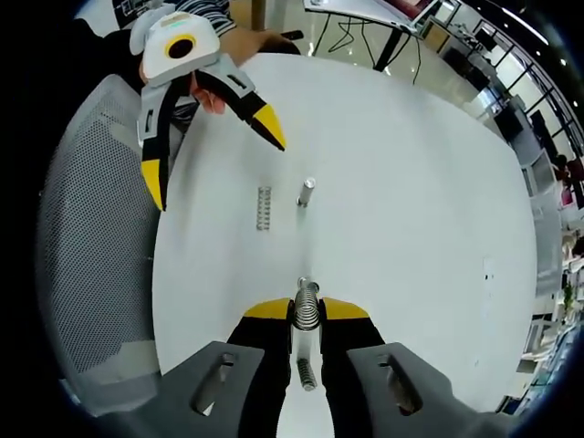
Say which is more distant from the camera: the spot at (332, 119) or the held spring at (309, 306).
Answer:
The spot at (332, 119).
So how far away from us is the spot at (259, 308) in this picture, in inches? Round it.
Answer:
4in.
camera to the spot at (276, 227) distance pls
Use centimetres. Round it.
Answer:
22cm.
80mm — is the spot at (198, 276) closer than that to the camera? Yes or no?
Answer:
No.
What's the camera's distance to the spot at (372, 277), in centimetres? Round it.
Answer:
22cm.
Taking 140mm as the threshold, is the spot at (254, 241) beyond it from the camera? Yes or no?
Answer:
Yes.
